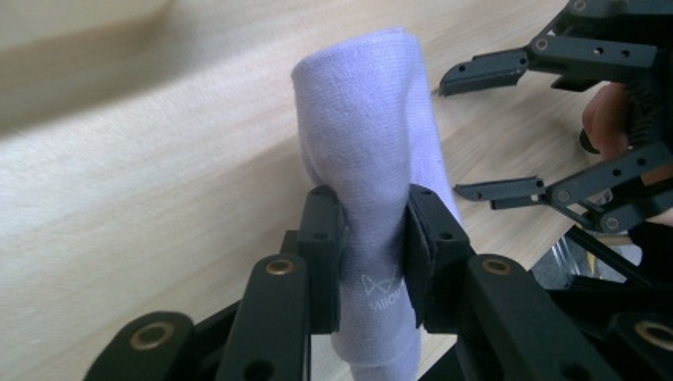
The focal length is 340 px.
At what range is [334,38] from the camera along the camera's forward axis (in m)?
0.16

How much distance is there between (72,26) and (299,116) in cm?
9.0

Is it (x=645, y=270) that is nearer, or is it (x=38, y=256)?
(x=38, y=256)

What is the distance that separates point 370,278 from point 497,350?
0.04m

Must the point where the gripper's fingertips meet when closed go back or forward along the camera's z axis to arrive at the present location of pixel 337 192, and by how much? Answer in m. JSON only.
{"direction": "back", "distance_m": 0.021}

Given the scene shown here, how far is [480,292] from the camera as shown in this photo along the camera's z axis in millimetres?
63

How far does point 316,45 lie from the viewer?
0.16 meters

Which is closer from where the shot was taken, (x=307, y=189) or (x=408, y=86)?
(x=408, y=86)

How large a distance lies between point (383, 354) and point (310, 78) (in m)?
0.08

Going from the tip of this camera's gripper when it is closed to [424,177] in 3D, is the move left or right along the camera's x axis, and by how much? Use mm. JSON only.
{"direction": "right", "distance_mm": 18}

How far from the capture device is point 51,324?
0.11 meters

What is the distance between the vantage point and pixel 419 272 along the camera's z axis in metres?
0.08

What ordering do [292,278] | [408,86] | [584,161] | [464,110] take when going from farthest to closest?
[584,161] > [464,110] > [408,86] > [292,278]

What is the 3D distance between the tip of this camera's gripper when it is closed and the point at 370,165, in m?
0.03

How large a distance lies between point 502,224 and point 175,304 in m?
0.18

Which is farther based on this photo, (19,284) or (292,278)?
(19,284)

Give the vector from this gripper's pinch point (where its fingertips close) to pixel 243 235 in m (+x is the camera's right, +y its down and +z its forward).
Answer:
(-0.048, 0.012, 0.027)

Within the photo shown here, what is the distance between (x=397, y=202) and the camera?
0.296 ft

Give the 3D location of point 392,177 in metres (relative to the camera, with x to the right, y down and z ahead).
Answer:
(0.015, -0.003, 0.087)

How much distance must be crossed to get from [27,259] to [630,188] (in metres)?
0.25

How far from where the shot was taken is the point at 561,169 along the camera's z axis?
0.24m

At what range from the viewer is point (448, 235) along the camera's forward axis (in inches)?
3.02

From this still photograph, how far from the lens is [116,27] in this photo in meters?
0.12

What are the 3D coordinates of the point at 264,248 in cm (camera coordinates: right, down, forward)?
(-3.0, 2.5, 14.3)

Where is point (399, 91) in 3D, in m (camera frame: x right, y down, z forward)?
(0.016, -0.024, 0.084)

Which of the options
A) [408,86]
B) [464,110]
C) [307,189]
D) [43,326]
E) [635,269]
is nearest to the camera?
[408,86]
